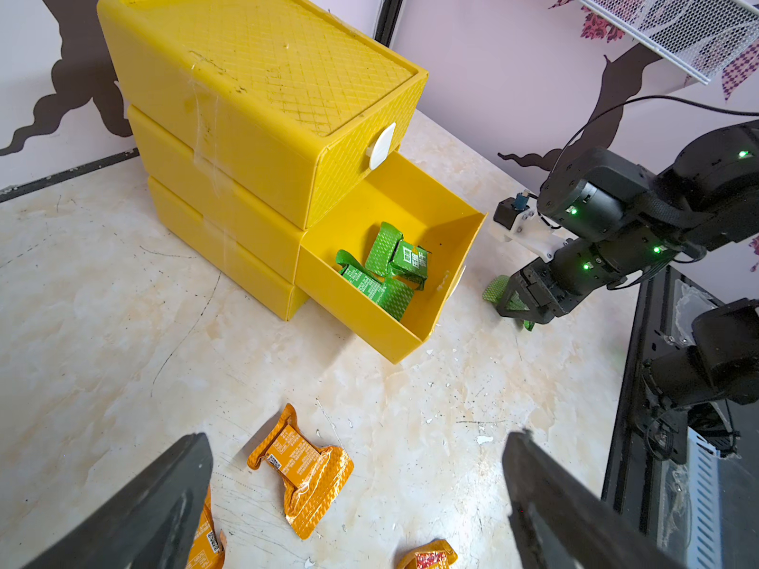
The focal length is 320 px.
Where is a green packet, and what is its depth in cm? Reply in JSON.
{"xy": [391, 295], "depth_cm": 31.5}
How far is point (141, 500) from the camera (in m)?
0.069
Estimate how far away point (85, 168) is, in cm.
43.4
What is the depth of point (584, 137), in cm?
64.4
